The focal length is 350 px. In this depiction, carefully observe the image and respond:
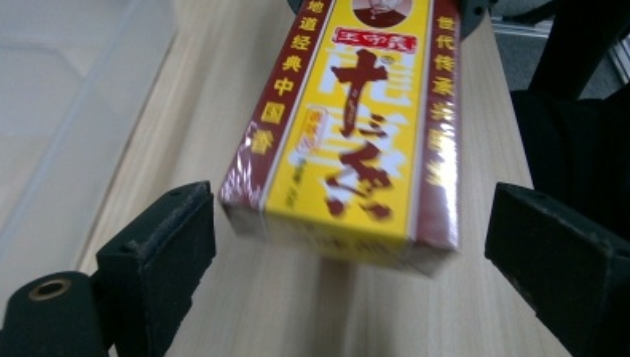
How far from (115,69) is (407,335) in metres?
0.175

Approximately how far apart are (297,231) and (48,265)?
0.329ft

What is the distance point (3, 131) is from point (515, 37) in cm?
170.1

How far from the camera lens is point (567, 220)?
7.0 cm

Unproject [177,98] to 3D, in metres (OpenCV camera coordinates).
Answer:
(-0.081, -0.048, 0.207)

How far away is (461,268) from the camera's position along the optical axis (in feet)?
0.516

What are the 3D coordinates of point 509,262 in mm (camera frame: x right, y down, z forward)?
(49, 21, 86)

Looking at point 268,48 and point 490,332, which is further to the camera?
point 268,48

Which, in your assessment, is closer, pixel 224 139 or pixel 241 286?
pixel 241 286

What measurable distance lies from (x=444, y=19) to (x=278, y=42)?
13.2 centimetres

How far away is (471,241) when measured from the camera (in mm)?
164

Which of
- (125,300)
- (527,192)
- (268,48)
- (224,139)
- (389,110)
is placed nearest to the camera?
(125,300)

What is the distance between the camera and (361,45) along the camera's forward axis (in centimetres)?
12.5

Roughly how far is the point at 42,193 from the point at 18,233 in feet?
0.049

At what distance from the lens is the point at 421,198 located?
9.5 cm

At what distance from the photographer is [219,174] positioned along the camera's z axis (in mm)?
180

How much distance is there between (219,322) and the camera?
0.144m

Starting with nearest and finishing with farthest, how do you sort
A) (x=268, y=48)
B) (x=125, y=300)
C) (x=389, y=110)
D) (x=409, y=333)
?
(x=125, y=300) < (x=389, y=110) < (x=409, y=333) < (x=268, y=48)

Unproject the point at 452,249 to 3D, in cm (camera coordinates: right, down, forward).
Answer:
(3.5, 1.8, 8.8)

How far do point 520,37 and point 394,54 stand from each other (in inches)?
64.89

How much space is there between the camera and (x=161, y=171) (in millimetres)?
180

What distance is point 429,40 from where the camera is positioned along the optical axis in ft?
0.407

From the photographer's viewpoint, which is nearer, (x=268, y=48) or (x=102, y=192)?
(x=102, y=192)
